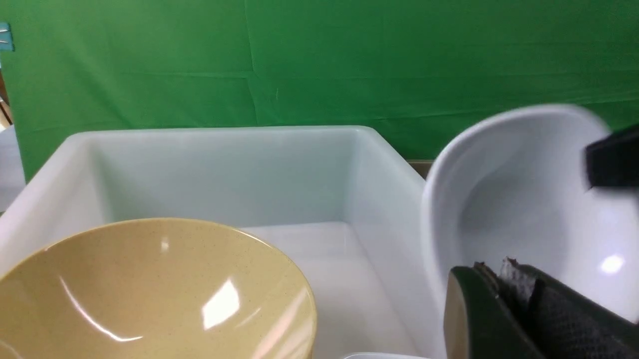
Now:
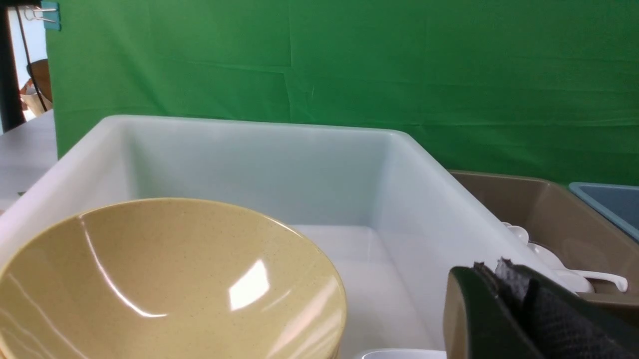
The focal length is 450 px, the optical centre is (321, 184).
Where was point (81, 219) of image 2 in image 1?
[48, 251]
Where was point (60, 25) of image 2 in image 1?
[13, 45]
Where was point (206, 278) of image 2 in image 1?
[181, 295]
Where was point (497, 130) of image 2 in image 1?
[460, 118]
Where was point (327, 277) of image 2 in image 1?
[298, 286]
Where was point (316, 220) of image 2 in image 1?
[291, 220]
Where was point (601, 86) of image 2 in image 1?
[557, 68]
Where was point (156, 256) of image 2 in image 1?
[128, 278]
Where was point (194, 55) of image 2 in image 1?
[154, 66]
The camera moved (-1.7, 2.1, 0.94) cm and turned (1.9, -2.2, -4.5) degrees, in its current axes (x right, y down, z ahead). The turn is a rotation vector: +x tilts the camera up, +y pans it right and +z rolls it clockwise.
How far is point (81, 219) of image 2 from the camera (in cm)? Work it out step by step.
In image 1: (48, 251)
Lens distortion: small
Corrected for the turn = (48, 251) rotated by (-1.9, 2.2, 4.5) degrees = (65, 244)
Parallax in y = 244 − 219 = 25 px
Pixels from centre = 244 − 184 = 60 px
Depth = (focal length × move down − pixels from centre × move ahead) ÷ parallax = (450 × 2.1 − 60 × 0.94) ÷ 25 = (945 − 56.4) ÷ 25 = 888.6 ÷ 25 = 35.5 cm
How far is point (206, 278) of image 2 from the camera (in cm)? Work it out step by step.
In image 1: (181, 295)
Lens distortion: small
Corrected for the turn = (181, 295) rotated by (-1.9, 2.2, 4.5) degrees = (190, 299)
Parallax in y = 299 − 278 = 21 px
Pixels from centre = 299 − 184 = 115 px
Depth = (focal length × move down − pixels from centre × move ahead) ÷ parallax = (450 × 2.1 − 115 × 0.94) ÷ 21 = (945 − 108.1) ÷ 21 = 836.9 ÷ 21 = 39.9 cm
